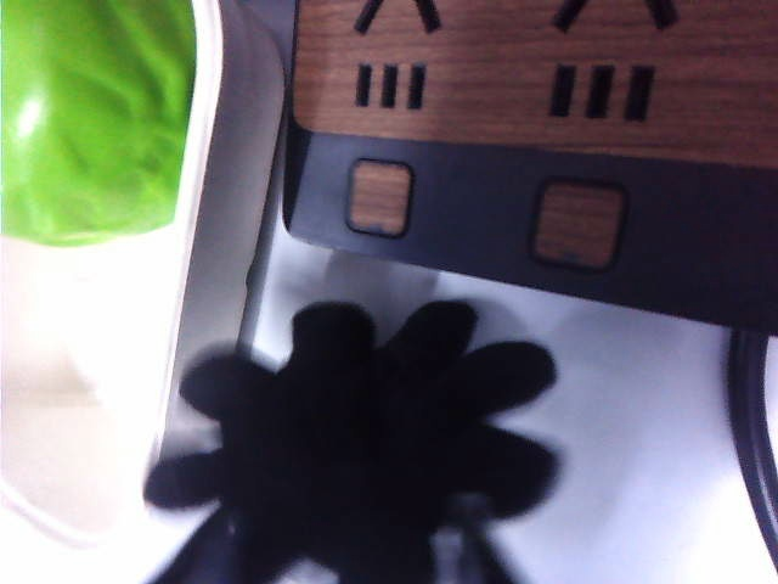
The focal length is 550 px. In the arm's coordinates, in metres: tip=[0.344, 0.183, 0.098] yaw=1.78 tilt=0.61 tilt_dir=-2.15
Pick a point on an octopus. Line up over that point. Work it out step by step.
Octopus: pixel (377, 426)
Spot straight below the gripper: (404, 454)
Offset right in the picture ≈ -0.007 m
Offset up in the picture ≈ 0.004 m
Picture right, in the arm's axes = (cos(yaw), sin(yaw)) = (cos(1.78), sin(1.78)) = (-0.208, 0.978)
Picture up, in the arm's axes = (-sin(yaw), cos(yaw)) = (-0.978, -0.208)
Move = offset right × picture right + offset up × picture up = -0.007 × (-0.208, 0.978) + 0.004 × (-0.978, -0.208) = (-0.002, -0.008) m
Goal = tip + move = (0.344, 0.183) + (-0.002, -0.008) = (0.342, 0.175) m
Distance to move = √((-0.002)² + (-0.008)²) = 0.008 m
Lined up before moving (within 0.02 m)? 0.008 < 0.02, so yes
